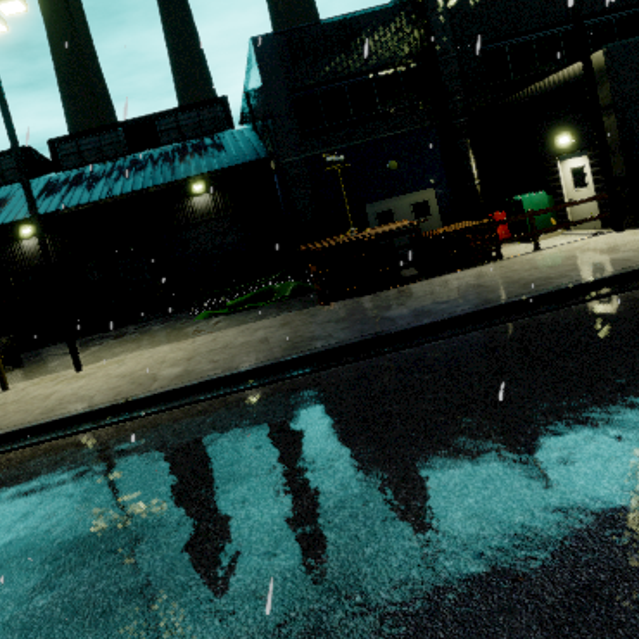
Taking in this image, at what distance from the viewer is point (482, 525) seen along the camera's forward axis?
4.96 metres

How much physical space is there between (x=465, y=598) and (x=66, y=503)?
517cm

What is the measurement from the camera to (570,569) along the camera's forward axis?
430cm

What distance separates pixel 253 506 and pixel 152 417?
456 centimetres

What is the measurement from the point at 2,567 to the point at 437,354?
7128mm

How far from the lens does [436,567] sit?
4554mm

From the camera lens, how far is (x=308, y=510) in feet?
18.8

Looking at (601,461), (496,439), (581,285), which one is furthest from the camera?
(581,285)

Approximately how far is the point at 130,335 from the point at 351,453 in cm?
1538

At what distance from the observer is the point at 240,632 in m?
4.21

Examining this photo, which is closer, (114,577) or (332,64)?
(114,577)

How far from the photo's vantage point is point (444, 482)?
226 inches

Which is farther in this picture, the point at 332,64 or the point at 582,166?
the point at 332,64

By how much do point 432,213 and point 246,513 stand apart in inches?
782

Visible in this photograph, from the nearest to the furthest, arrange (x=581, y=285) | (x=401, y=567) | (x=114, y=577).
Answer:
(x=401, y=567), (x=114, y=577), (x=581, y=285)

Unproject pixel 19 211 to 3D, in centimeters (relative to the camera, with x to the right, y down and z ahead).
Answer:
(-1349, -485, 2293)

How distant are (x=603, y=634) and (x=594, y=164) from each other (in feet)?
54.2

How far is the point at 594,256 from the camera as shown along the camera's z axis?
13969 millimetres

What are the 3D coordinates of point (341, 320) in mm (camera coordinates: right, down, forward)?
(422, -20, 13322)

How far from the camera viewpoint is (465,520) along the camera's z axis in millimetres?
5076

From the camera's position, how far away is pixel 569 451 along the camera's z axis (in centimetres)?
589

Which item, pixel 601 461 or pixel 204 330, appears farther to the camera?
pixel 204 330

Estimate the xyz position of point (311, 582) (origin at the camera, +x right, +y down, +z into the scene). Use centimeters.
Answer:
(-10, 209, 462)
